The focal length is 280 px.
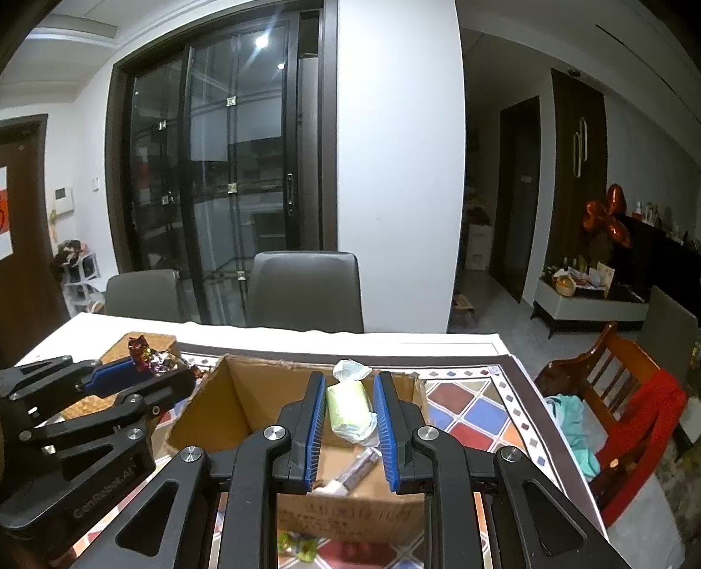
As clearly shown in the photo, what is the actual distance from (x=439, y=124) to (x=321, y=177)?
0.613 metres

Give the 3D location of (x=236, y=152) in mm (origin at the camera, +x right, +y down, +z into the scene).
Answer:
(-614, -728, 1318)

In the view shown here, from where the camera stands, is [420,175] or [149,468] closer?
[149,468]

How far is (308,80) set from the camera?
3.785 feet

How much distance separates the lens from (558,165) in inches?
66.60

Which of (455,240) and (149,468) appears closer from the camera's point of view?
(149,468)

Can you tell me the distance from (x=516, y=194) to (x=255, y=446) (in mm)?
3298

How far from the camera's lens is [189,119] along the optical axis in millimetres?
1243

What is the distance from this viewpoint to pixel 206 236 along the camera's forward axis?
4.995 ft

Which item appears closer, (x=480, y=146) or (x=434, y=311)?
(x=434, y=311)

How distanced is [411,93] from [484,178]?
264.5 centimetres

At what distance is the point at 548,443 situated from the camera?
0.311 metres

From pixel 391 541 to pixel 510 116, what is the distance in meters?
3.573

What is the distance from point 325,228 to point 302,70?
886 mm

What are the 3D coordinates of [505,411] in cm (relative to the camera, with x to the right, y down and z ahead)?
(27.1, 21.5, 39.8)

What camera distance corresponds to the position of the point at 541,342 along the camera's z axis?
1817 millimetres

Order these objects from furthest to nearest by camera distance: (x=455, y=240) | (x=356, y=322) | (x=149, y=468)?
(x=455, y=240) > (x=356, y=322) > (x=149, y=468)

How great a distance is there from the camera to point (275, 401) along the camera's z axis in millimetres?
323

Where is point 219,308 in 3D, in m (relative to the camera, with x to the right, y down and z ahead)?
(-0.872, 0.151, 1.715)

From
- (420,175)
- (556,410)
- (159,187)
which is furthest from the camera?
(159,187)

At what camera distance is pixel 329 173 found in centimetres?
124.3

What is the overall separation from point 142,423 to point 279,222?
57.60 inches

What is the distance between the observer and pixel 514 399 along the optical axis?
1.380 ft
